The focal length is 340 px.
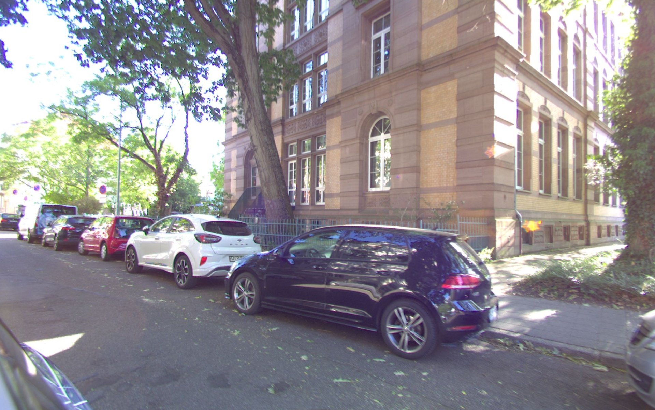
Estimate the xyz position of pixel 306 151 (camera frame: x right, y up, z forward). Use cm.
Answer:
(-84, 273, 1828)

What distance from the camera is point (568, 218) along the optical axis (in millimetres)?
14814

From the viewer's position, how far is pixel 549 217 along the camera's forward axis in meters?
13.4

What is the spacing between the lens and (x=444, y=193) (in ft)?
37.9

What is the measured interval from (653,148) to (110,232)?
14228 millimetres

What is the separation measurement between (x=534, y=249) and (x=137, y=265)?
12.7m

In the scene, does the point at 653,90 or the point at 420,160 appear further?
the point at 420,160

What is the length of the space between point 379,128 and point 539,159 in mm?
6145

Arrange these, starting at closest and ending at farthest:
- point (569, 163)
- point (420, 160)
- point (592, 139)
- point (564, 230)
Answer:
point (420, 160) < point (564, 230) < point (569, 163) < point (592, 139)

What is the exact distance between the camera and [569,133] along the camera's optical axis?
15394 millimetres

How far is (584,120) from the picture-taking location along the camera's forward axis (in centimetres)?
1701

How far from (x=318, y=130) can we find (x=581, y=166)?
13.1 meters

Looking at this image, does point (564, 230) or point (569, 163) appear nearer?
point (564, 230)

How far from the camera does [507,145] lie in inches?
426

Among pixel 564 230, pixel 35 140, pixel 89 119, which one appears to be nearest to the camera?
pixel 564 230

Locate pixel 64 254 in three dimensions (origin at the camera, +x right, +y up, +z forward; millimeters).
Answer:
(-8870, -1693, 11696)

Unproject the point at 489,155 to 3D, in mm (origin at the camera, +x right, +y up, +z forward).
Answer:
(5096, 1424, 10358)

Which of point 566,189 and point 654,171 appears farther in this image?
point 566,189

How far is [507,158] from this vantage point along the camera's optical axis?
35.1 ft

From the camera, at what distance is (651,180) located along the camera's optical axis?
7370 mm

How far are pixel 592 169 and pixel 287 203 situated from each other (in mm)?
15893

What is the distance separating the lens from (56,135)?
33.6 meters

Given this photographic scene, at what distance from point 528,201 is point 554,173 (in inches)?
122
